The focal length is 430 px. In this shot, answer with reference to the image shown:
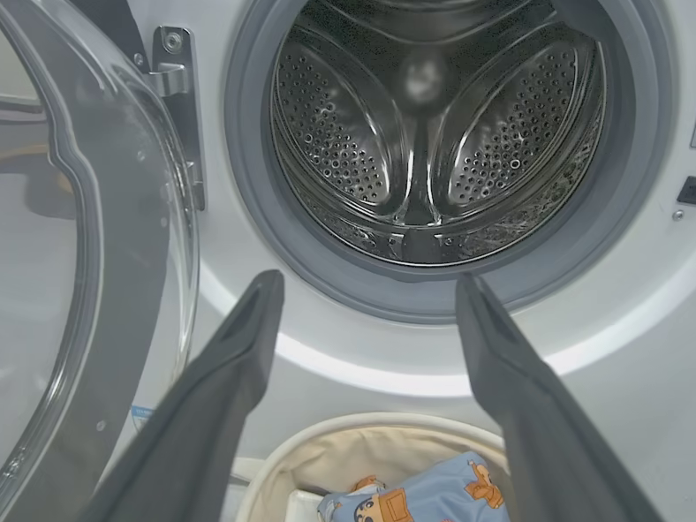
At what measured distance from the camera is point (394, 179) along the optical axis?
0.664m

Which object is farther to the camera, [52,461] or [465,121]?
[465,121]

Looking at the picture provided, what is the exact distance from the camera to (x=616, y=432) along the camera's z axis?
0.446 meters

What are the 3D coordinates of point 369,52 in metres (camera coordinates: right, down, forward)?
(0.029, -0.280, 0.567)

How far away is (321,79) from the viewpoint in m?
0.589

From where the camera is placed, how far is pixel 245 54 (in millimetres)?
295

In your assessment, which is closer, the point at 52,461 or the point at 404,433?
the point at 52,461

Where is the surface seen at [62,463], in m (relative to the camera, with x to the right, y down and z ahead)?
(-0.155, 0.110, 0.251)

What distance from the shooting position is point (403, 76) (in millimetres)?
584

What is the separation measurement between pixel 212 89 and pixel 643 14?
293mm

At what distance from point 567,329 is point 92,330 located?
0.380m

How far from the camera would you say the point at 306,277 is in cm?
40.6

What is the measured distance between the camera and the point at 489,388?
8.1cm

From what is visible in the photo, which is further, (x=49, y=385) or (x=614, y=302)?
(x=614, y=302)

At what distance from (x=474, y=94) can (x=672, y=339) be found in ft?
1.268

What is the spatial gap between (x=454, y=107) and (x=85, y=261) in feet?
1.646

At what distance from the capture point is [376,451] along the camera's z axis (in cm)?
46.9

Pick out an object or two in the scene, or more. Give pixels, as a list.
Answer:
- dull grey rubber ring (638,132)
